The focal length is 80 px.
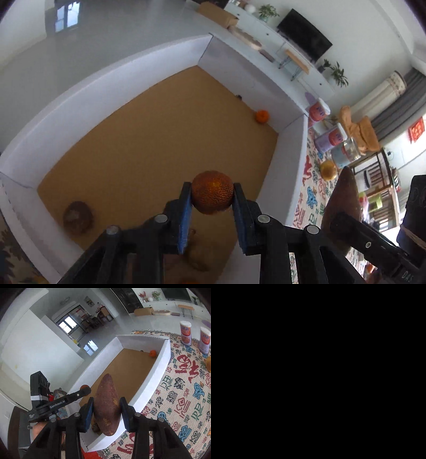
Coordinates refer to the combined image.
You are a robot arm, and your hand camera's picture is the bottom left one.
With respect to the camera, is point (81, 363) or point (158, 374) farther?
point (81, 363)

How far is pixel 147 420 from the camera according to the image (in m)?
0.062

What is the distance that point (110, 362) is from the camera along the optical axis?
464 millimetres

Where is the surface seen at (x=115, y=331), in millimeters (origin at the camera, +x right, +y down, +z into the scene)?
(246, -1405, 2095)

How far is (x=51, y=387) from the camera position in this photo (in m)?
1.762

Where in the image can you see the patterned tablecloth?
(182, 393)

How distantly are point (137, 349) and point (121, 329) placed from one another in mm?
1998

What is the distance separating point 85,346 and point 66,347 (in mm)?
1210

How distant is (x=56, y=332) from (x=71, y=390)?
3040 millimetres

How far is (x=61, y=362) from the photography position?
1.708 m

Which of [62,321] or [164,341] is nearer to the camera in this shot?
[164,341]

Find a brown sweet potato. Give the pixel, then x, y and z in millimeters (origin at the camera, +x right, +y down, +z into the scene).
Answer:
(107, 405), at (1, 32, 96)

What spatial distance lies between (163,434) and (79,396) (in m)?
0.181

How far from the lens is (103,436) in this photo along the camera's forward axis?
0.541 ft

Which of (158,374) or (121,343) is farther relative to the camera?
(121,343)

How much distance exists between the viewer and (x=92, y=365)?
1.329 ft

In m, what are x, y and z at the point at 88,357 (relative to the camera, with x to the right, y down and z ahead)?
(-0.473, -0.547, 2.020)

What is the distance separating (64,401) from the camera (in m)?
0.140

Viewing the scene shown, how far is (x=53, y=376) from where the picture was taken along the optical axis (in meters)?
1.695
